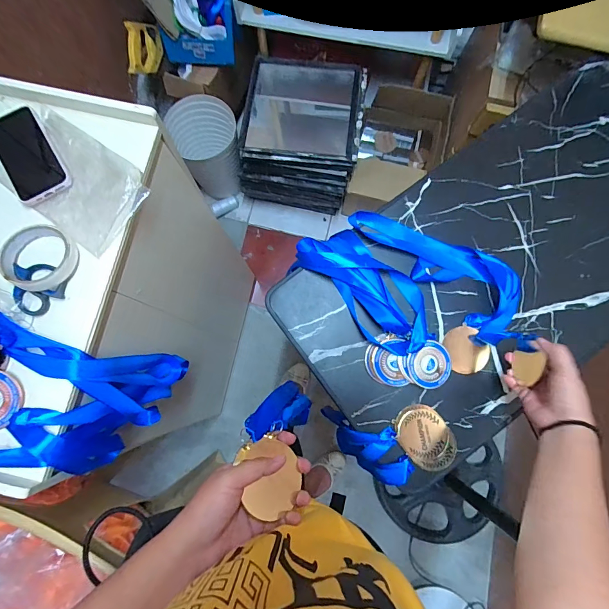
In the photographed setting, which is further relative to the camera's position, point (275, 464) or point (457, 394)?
point (457, 394)

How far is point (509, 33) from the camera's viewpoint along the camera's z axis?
88.4 cm

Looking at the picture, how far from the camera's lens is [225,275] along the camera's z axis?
988mm

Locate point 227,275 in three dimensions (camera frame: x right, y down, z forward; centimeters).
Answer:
(-20.9, -7.8, 99.7)

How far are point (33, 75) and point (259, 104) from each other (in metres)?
0.718

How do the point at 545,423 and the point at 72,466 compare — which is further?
the point at 72,466

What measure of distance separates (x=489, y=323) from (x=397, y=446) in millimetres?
243

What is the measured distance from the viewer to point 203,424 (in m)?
1.233

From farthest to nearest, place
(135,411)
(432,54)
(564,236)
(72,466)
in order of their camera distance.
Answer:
(432,54) → (564,236) → (135,411) → (72,466)

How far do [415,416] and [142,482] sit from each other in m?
0.980

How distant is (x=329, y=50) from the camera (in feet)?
4.015

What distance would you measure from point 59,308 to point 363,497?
3.475 feet

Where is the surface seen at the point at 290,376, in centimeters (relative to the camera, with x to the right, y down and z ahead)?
(-4.6, 24.3, 123.2)

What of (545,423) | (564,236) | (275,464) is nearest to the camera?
(275,464)

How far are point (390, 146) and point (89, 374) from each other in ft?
3.933

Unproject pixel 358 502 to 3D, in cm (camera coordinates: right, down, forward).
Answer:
(17.4, 63.6, 117.7)

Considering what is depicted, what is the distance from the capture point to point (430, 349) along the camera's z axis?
57.8 cm

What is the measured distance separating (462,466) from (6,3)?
5.514 feet

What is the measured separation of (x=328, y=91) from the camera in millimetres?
1166

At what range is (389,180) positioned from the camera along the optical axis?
123.6 centimetres

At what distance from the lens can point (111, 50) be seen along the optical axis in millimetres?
1097

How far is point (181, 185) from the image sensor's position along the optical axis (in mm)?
677

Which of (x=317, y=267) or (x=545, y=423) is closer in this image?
(x=545, y=423)
